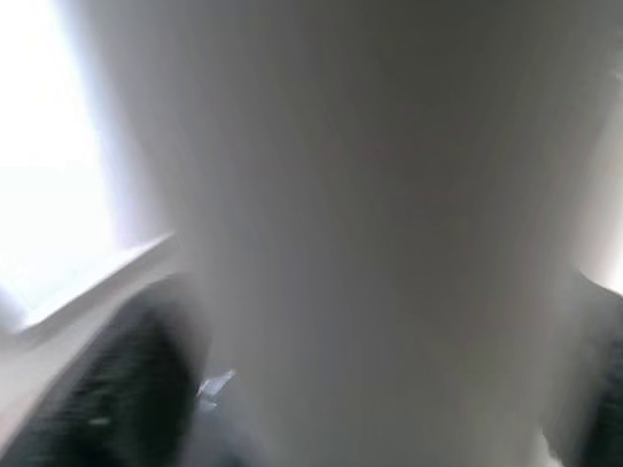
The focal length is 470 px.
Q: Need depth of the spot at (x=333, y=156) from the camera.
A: 1.8 inches
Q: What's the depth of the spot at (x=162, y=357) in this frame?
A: 2.9 inches
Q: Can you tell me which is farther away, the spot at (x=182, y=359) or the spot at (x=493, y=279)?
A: the spot at (x=182, y=359)
